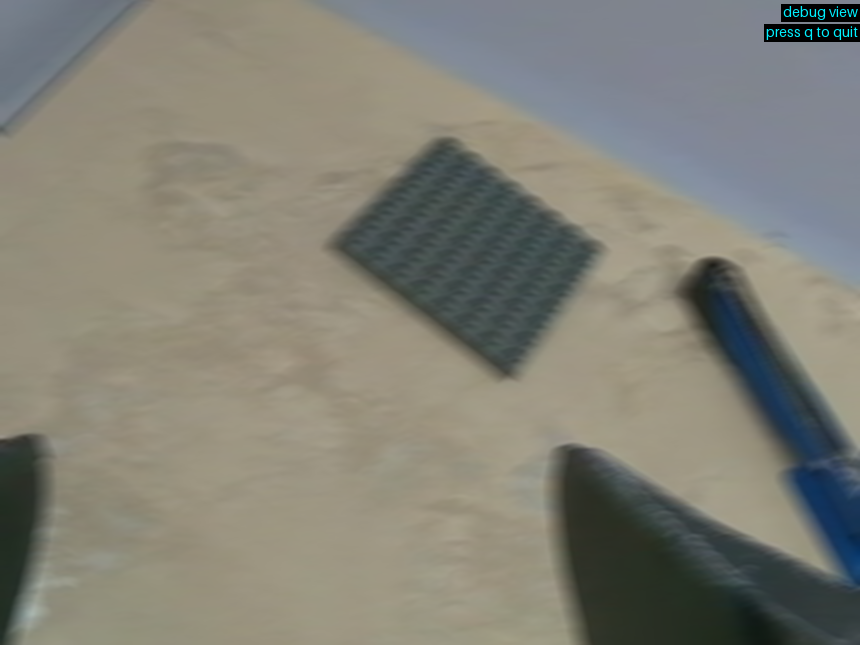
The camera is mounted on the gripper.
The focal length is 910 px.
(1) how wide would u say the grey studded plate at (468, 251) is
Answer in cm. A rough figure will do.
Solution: 13 cm
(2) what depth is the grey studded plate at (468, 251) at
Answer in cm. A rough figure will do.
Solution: 55 cm
